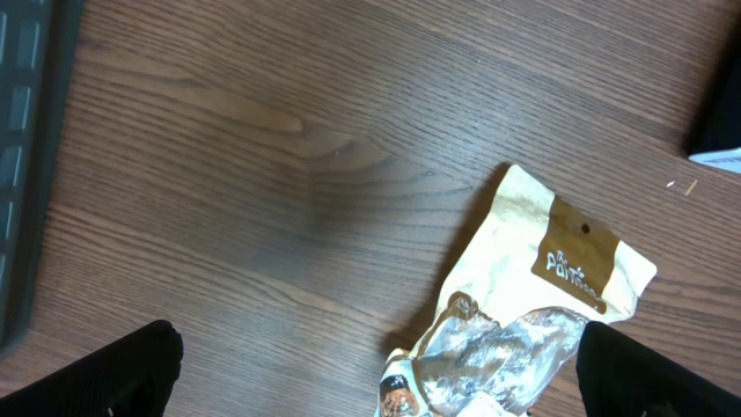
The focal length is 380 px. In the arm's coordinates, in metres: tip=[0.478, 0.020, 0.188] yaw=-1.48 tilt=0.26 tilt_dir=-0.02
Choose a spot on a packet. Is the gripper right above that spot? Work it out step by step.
Packet: pixel (547, 276)
Where the gripper would land: (363, 204)
Error right in the image: about 0.131 m
Error up in the image: about -0.044 m
Image right, in the arm's axes = (cos(yaw), sin(yaw)) = (cos(-1.48), sin(-1.48)) = (0.091, -0.996)
Image up, in the arm's axes = (-sin(yaw), cos(yaw)) = (0.996, 0.091)
Move = error right * image right + error up * image up = 0.131 * (0.091, -0.996) + (-0.044) * (0.996, 0.091) = (-0.032, -0.134) m
Target = tip + move = (0.478, 0.020) + (-0.032, -0.134) = (0.446, -0.114) m
Length of the move = sqrt((-0.032)^2 + (-0.134)^2) = 0.138 m
Lined up (within 0.02 m)? 0.138 >= 0.02, so no
